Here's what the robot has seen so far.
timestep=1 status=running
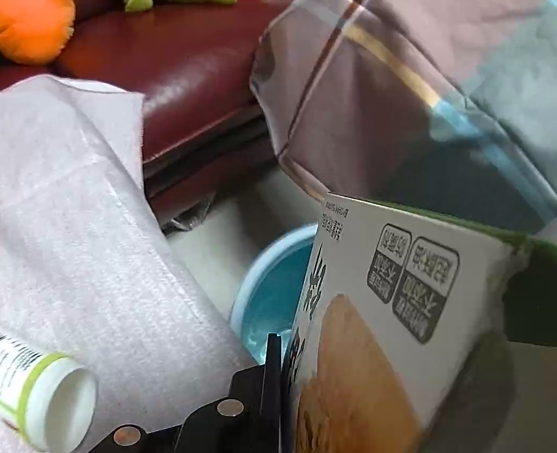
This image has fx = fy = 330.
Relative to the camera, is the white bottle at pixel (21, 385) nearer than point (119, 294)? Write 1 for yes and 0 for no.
1

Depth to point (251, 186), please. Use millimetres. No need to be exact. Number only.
894

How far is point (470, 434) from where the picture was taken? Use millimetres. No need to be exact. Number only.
32

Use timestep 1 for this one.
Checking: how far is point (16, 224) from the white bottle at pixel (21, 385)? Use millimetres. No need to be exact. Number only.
150

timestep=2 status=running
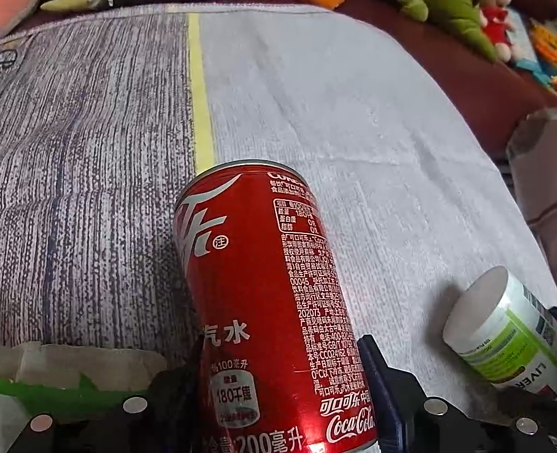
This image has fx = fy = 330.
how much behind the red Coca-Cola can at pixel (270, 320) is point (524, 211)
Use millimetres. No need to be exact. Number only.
351

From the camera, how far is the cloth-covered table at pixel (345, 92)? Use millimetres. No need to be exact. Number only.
243

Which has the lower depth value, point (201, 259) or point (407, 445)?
point (407, 445)

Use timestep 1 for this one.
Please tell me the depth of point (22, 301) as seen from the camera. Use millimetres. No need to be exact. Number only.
165

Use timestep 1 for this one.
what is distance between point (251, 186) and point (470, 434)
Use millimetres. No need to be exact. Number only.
879

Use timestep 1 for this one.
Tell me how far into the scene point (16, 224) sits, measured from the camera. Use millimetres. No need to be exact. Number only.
194

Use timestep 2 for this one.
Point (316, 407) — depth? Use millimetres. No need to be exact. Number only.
71

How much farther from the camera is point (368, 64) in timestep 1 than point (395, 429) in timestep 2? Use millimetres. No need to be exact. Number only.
245

